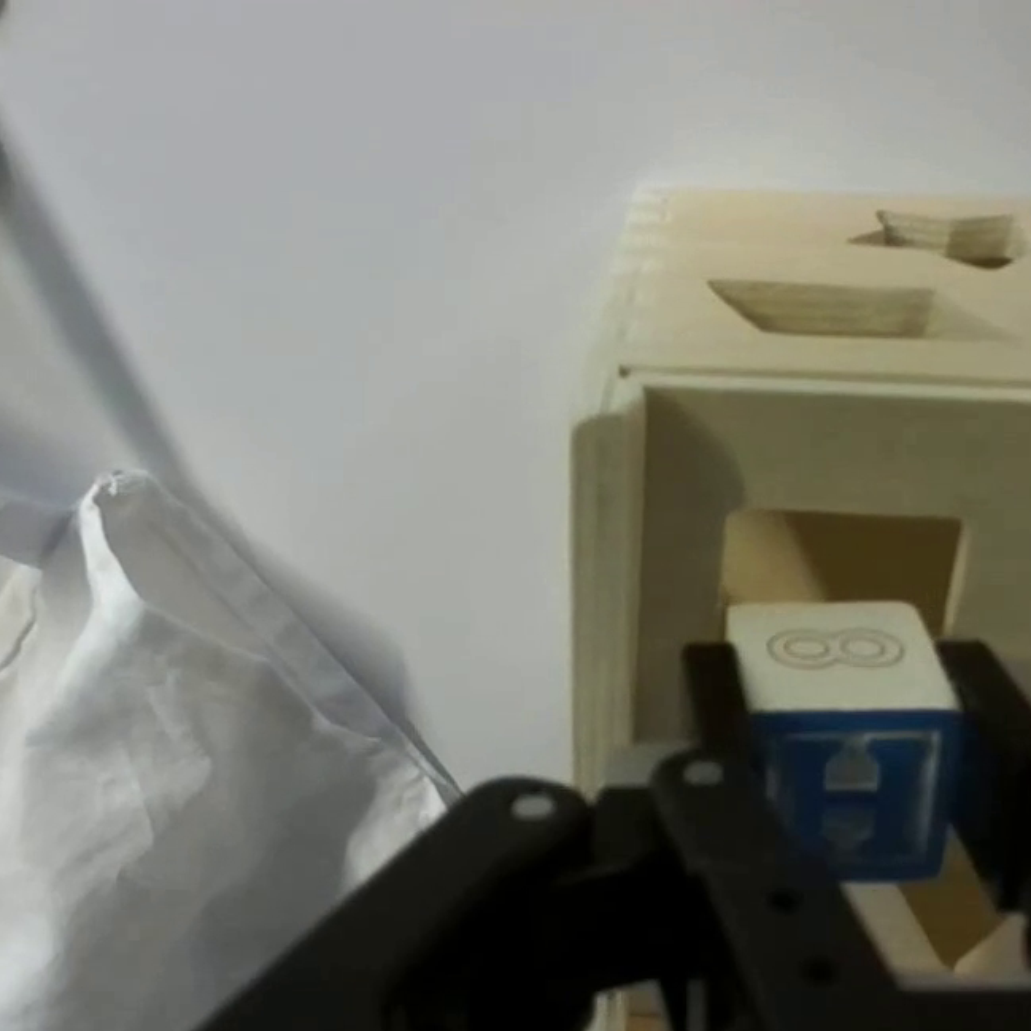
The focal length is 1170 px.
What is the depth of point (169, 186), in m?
0.281
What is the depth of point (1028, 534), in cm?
17.0
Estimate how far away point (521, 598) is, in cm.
33.4
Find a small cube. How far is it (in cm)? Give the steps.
Position in the image: (845, 680)
Opposite edges: (824, 604), (898, 881)
Span in pixels = √((898 - 824)² + (881 - 604)²) = 287 px
Real span ≈ 4.0 cm
Depth = focal length × real span / span in pixels = 1170 × 4.0 / 287 = 16.3 cm
